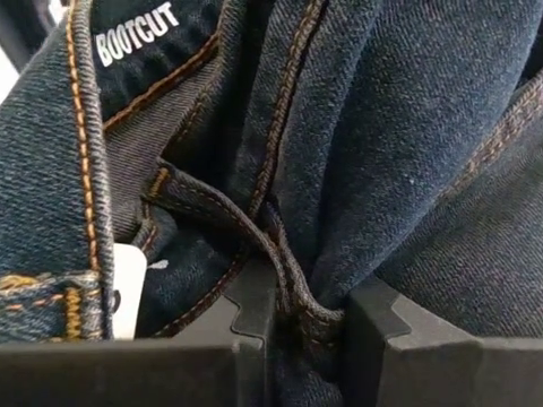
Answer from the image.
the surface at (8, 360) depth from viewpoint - 33 millimetres
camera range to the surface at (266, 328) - 62 millimetres
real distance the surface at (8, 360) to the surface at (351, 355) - 61 millimetres
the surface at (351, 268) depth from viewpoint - 77 millimetres
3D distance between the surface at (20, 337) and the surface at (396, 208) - 81 millimetres
